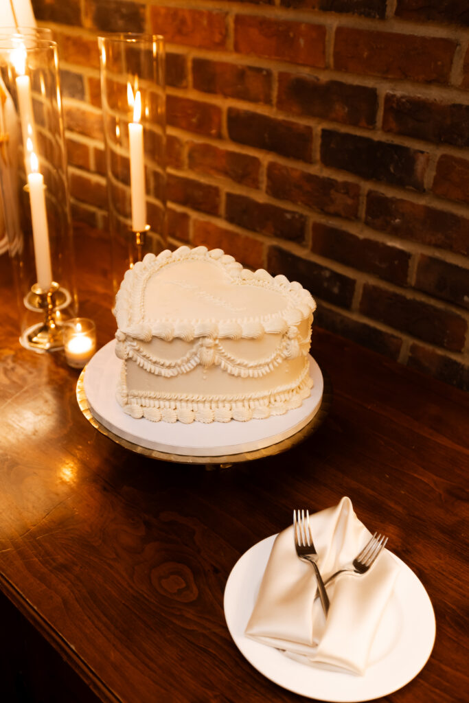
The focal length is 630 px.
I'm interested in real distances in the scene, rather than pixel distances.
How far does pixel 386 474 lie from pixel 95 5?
50.0 inches

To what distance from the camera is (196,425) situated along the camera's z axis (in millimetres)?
846

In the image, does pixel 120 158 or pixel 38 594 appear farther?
pixel 120 158

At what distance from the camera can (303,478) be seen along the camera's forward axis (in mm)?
906

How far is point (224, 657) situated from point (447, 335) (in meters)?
0.70

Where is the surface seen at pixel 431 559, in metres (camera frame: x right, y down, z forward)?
(0.24, 0.26, 0.78)

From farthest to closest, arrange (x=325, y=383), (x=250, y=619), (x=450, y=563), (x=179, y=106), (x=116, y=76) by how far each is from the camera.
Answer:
(x=179, y=106) → (x=116, y=76) → (x=325, y=383) → (x=450, y=563) → (x=250, y=619)

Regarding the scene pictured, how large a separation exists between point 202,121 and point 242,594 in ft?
3.38

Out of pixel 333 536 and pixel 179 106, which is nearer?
pixel 333 536

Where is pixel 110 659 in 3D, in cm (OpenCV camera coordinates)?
(-13, 32, 66)

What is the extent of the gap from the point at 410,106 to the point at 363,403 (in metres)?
0.49

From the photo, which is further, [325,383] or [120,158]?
[120,158]

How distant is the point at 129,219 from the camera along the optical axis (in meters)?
1.24

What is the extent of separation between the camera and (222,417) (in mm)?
849

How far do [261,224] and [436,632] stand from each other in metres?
0.89

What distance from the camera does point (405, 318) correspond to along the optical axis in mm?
1188

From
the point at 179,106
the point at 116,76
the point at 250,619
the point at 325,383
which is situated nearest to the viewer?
the point at 250,619

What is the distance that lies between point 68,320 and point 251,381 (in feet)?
1.48

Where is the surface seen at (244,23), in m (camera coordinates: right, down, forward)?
(0.02, -0.63, 1.21)

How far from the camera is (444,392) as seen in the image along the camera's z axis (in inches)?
43.8

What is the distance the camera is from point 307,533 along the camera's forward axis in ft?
2.39

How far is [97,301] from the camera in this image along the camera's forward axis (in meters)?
1.31

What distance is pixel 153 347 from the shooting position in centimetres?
83
